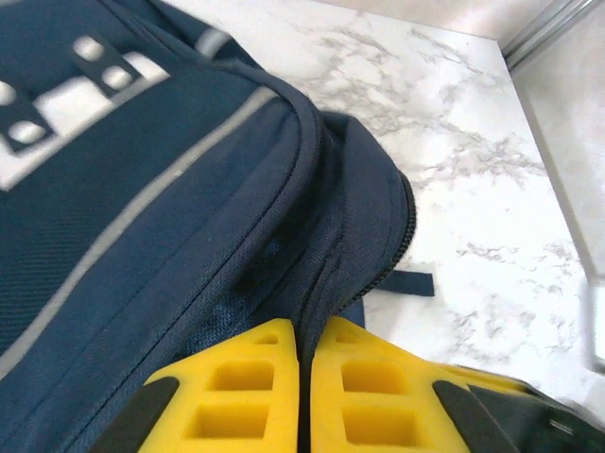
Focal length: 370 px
closer to viewer pixel (527, 30) vs pixel (92, 163) - Pixel (92, 163)
closer to viewer pixel (561, 79) vs pixel (321, 105) - Pixel (321, 105)
closer to viewer pixel (99, 147) vs pixel (485, 224) - Pixel (99, 147)
straight-line distance pixel (92, 163) to pixel (501, 286) - 418 millimeters
pixel (501, 286) depth - 415 millimeters
pixel (527, 30) → pixel (321, 105) length - 394 millimeters
measured distance pixel (99, 147) to pixel (561, 79) - 618 millimeters
